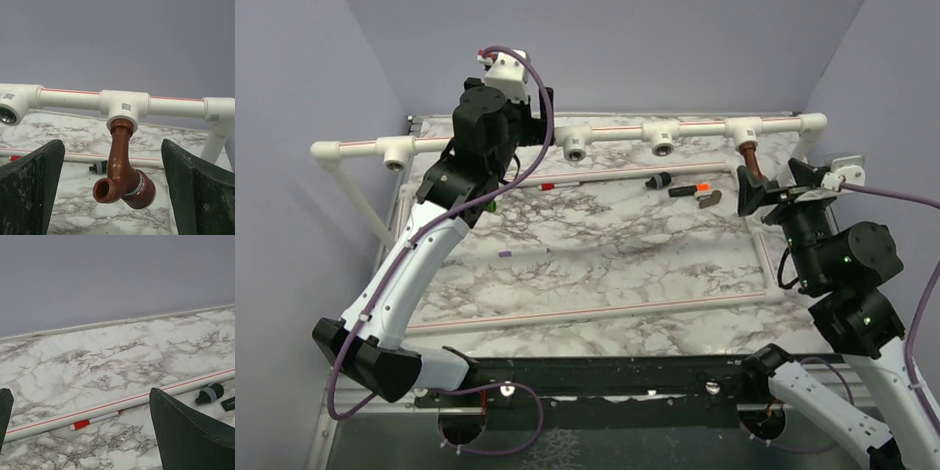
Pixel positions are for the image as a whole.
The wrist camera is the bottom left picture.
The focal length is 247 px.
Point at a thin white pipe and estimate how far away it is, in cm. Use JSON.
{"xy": [140, 398], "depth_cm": 56.1}
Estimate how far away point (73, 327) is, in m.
0.674
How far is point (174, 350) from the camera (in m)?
0.633
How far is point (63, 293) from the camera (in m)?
0.582
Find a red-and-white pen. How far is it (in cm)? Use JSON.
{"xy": [95, 421], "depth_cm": 53.5}
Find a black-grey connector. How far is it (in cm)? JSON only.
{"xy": [208, 392], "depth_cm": 53.2}
